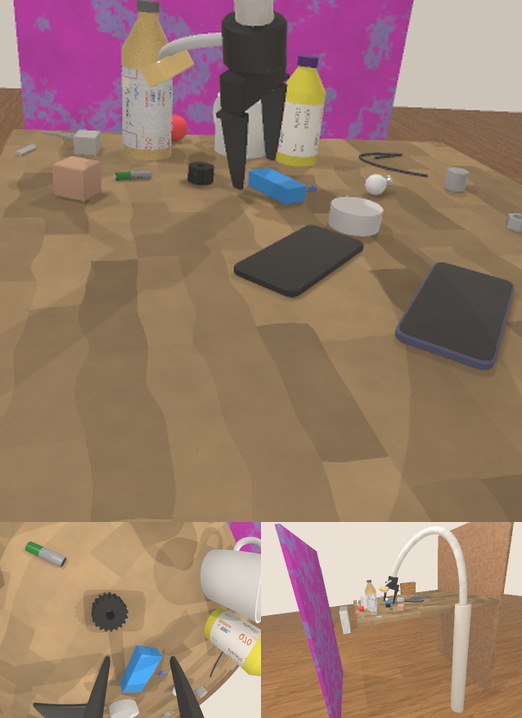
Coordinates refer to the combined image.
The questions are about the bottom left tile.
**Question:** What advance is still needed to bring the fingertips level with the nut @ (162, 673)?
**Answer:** 23 millimetres

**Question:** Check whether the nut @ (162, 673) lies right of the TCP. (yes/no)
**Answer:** yes

